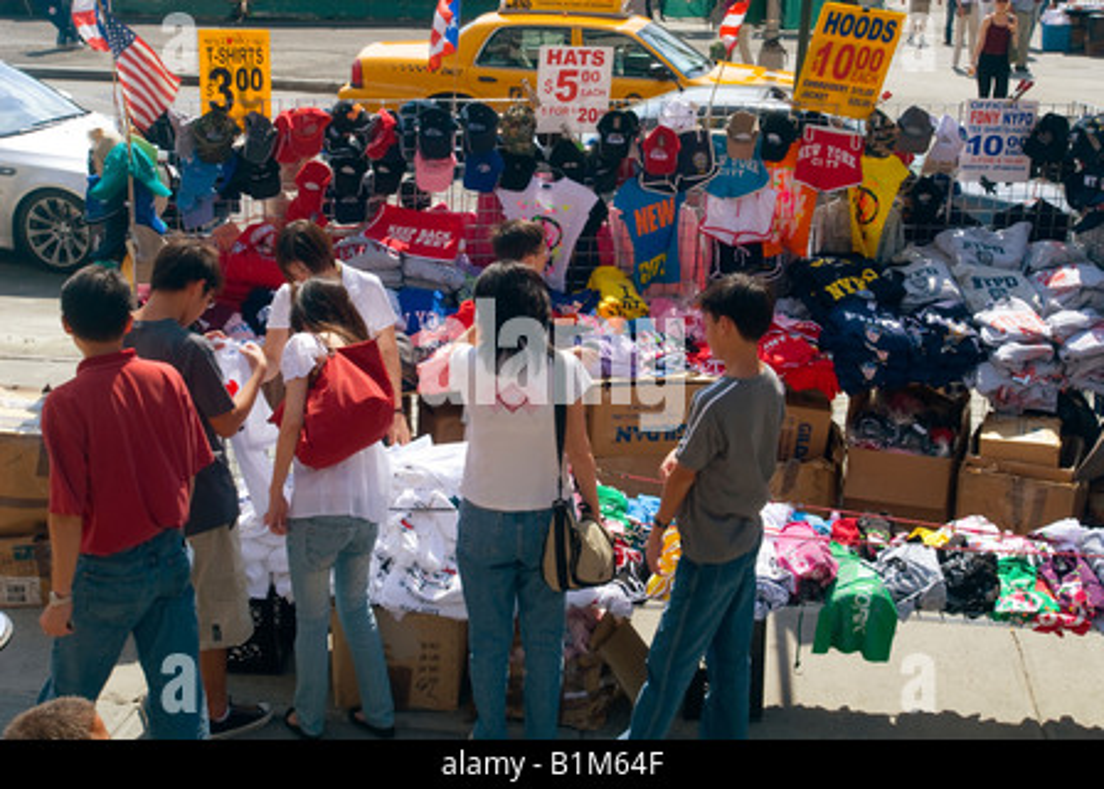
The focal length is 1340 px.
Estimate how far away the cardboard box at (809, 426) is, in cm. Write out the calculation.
Endpoints: (804, 392), (804, 461)
Actual size ≈ 35.6 cm
Apparent size = 461 - 392 = 69 px
Distance = focal length * actual size / apparent size = 1340 * 35.6 / 69 = 691.4 cm
